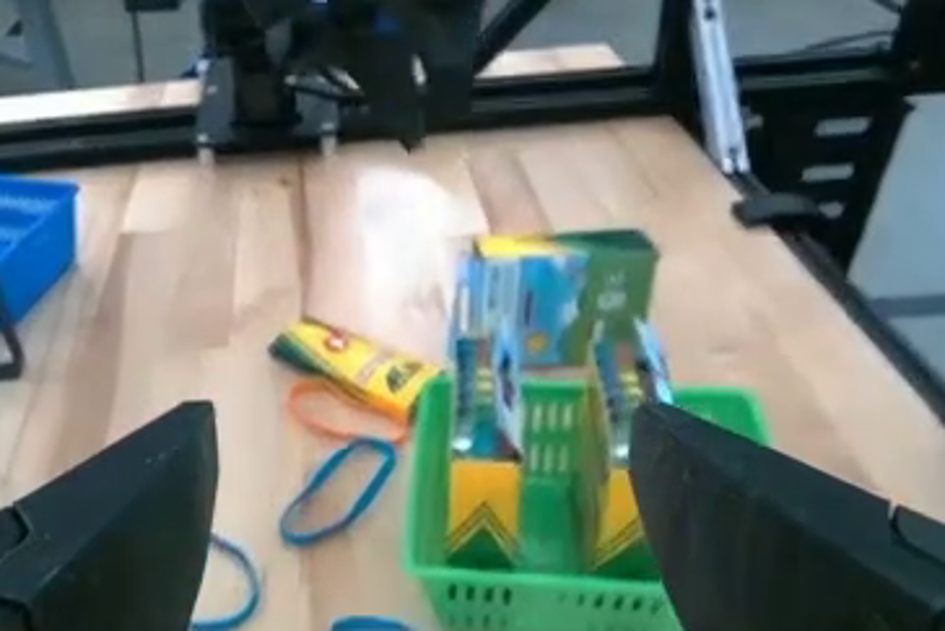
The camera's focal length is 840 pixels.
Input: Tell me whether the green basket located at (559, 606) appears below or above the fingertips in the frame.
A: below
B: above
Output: A
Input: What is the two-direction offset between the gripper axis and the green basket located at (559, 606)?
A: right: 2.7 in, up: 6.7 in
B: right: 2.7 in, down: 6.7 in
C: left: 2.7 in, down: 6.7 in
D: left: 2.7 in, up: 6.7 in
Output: B
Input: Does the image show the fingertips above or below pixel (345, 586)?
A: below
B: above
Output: B
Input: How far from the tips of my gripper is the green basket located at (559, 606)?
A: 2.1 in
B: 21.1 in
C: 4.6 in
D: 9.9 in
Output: D
